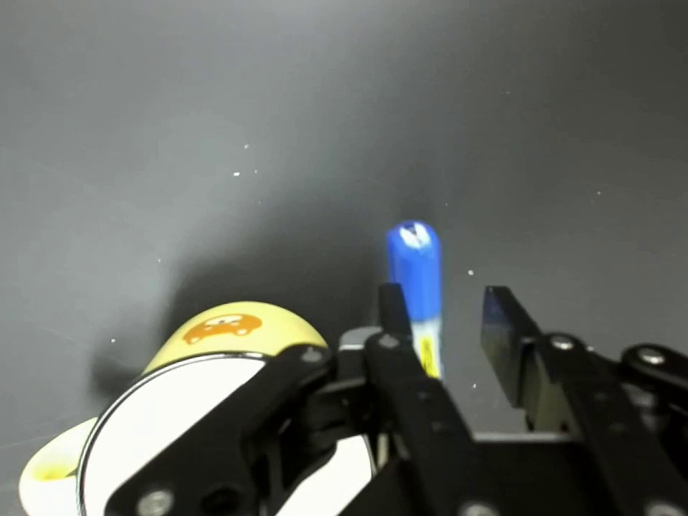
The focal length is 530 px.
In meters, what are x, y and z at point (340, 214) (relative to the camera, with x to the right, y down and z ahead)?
(-0.002, -0.021, 0.249)

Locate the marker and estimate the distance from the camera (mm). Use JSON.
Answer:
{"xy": [417, 268], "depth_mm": 210}

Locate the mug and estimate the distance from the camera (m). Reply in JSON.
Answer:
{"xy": [279, 325], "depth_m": 0.220}

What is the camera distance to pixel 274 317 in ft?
0.759

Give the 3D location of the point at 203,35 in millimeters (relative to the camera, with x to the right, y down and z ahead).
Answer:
(-60, -96, 228)

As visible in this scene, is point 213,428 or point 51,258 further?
point 51,258

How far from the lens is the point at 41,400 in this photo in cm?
24.9

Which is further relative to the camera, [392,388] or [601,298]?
[601,298]

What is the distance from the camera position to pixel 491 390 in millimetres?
275

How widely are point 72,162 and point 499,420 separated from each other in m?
0.243

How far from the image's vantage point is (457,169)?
25.1 cm

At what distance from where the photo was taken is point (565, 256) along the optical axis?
26.6 centimetres

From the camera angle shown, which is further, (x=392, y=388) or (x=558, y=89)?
(x=558, y=89)

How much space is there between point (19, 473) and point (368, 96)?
0.797 feet

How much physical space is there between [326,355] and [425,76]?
0.166 meters

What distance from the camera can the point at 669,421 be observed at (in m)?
0.118

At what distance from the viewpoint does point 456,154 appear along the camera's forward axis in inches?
9.84

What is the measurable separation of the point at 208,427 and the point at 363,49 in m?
0.190

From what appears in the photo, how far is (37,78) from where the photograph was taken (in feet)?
0.733
